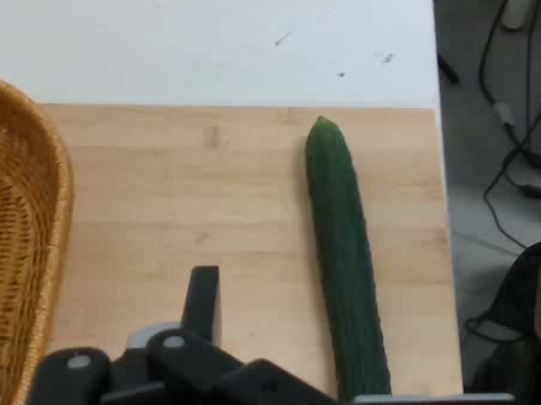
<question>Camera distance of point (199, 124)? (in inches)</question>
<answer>24.4 inches</answer>
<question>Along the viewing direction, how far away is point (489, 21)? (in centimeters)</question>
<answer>152.6 centimeters</answer>
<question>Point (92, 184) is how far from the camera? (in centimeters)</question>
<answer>58.7 centimeters</answer>
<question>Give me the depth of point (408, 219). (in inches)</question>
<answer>22.3 inches</answer>
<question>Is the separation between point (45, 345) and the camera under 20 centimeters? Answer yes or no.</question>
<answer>No</answer>
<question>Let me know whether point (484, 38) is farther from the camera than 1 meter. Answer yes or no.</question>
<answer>Yes</answer>
